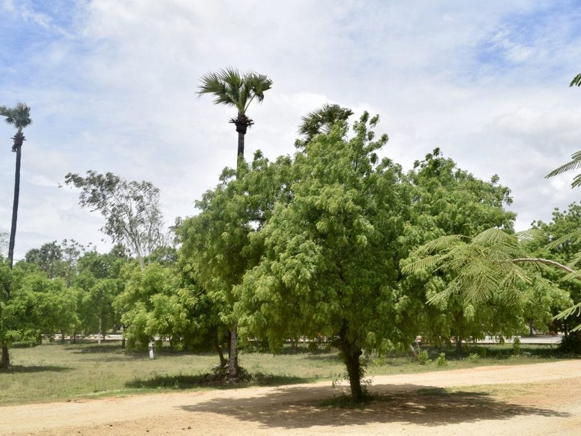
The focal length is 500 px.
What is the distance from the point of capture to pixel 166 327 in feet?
71.3

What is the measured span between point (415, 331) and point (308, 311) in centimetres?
338

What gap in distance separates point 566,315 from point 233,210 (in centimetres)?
1207

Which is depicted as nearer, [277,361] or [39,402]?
[39,402]

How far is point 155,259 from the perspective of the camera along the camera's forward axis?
45.8 m

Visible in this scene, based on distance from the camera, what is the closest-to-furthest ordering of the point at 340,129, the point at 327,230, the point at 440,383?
the point at 327,230 < the point at 340,129 < the point at 440,383

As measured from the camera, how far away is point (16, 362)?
35.2 m

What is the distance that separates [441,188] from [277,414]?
8.44m

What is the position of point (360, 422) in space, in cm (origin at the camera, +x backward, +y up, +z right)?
(-1319, -541, 184)

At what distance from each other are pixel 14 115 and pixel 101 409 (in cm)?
4432

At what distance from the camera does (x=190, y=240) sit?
1668cm

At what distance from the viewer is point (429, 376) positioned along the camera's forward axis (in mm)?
24485

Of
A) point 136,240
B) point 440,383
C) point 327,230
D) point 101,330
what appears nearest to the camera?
point 327,230

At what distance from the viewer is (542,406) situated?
15236 mm

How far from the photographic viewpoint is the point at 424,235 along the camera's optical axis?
45.1 feet

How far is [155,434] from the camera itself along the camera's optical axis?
39.4ft

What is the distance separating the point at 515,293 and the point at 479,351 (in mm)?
5461

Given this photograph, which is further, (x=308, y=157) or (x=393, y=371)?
(x=393, y=371)

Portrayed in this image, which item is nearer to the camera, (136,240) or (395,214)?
(395,214)

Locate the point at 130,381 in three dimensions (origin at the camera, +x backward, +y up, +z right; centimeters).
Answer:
(-2341, -756, -741)

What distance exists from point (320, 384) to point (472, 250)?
16.2m

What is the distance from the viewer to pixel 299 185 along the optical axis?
14491 millimetres

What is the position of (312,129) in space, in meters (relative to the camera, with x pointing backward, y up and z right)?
(-21.43, 3.80, 0.96)
